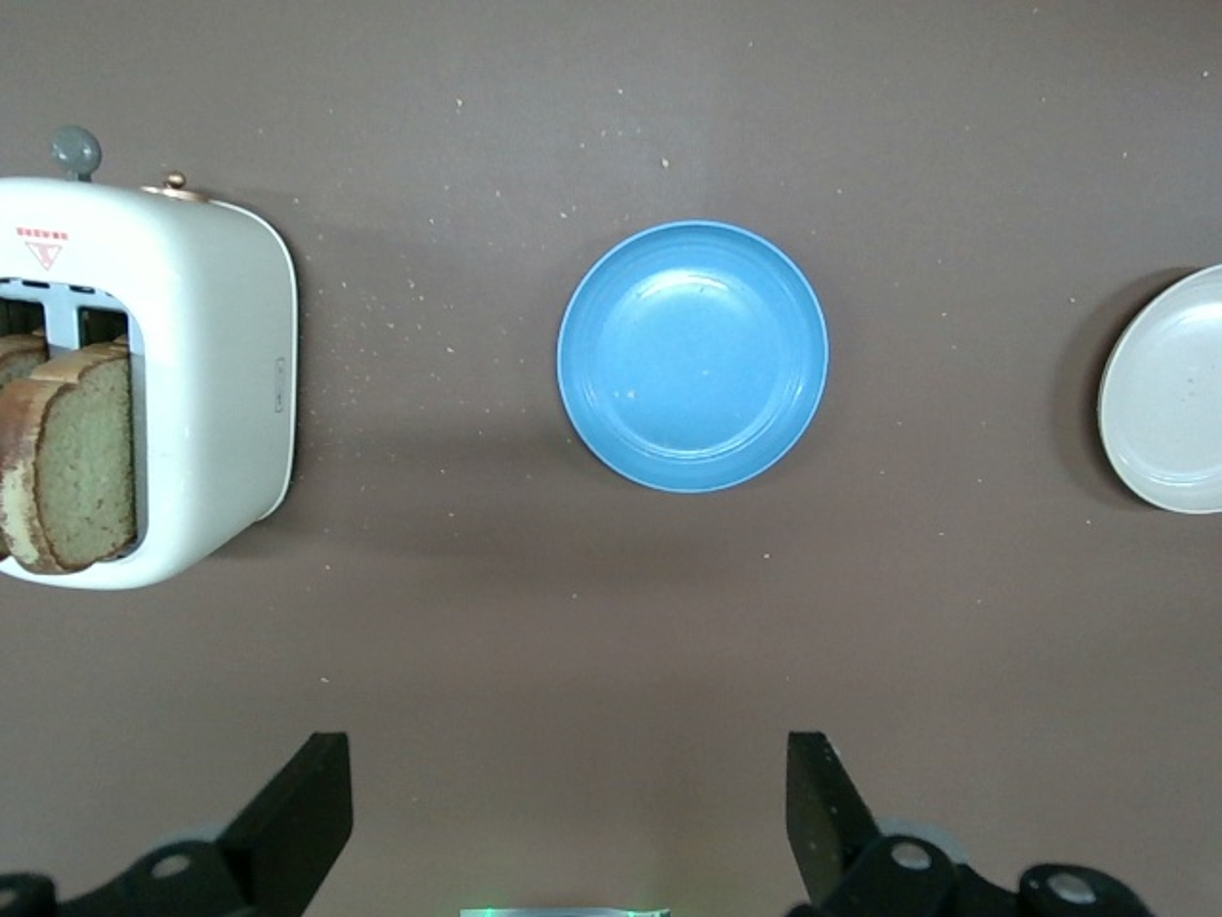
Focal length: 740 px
**Between the slice at x=65, y=419 and the blue plate at x=694, y=333, which is further from where the shot was taken?**
the blue plate

**Can the hand, opened 33 centimeters, get around the blue plate at x=694, y=333?**
yes

**Tell me the distance from the viewpoint to the white toaster at x=167, y=266. Use centimetres.**
38.1 centimeters

